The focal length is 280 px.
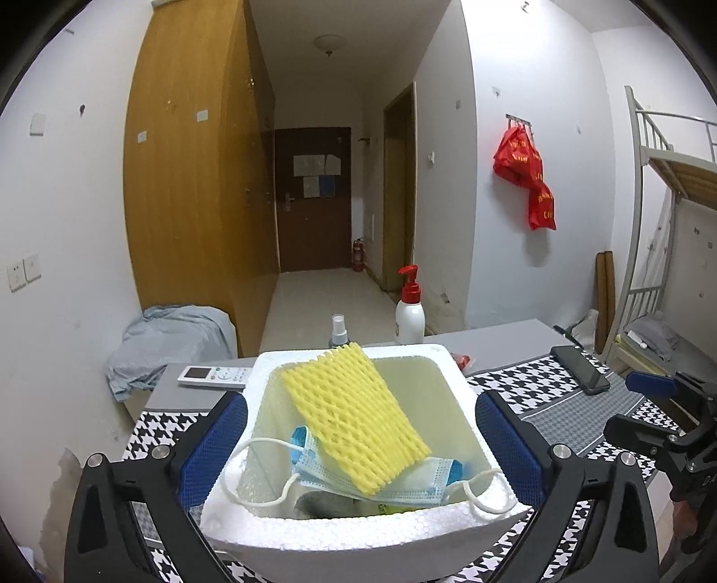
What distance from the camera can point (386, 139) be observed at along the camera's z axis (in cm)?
238.5

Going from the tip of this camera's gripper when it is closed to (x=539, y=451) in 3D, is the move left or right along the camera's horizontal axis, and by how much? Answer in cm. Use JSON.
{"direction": "right", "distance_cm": 5.6}

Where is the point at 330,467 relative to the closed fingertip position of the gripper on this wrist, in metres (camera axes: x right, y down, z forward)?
(-0.020, 0.067, 0.030)

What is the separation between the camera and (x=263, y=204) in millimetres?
2489

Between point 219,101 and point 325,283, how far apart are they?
8.395ft

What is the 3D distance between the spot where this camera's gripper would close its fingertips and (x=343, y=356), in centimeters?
9.0

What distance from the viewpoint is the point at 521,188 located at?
4.151ft

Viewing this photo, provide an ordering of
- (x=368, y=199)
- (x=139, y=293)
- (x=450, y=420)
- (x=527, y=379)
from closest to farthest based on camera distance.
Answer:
(x=450, y=420)
(x=527, y=379)
(x=139, y=293)
(x=368, y=199)

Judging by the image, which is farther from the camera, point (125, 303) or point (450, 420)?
point (125, 303)

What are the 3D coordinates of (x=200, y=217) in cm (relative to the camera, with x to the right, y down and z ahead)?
(-77.7, -45.8, 112.2)

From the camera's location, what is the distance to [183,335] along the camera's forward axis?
1051 millimetres

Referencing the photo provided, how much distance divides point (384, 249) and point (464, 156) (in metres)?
1.672

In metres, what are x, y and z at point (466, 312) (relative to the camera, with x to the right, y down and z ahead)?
(0.611, 0.004, 1.510)

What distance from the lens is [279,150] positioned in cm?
315.1

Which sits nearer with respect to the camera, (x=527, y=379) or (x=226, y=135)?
(x=527, y=379)

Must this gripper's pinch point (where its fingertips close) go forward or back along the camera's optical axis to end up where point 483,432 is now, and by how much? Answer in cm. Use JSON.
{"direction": "back", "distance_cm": 3.3}

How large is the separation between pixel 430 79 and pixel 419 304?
1.929 m

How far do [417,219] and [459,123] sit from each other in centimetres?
85.7

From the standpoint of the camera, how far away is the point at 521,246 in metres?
1.411

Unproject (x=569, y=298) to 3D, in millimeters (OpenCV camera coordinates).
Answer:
(1608, -102, 1676)

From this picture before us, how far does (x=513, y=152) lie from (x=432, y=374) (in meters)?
1.414

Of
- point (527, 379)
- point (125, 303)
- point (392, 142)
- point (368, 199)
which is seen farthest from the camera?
point (368, 199)

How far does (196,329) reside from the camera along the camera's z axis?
109.7cm

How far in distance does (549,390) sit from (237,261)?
159.6cm

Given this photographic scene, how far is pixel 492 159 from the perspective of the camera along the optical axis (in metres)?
1.173

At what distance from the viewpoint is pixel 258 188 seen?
2.181 m

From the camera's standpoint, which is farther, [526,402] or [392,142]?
[392,142]
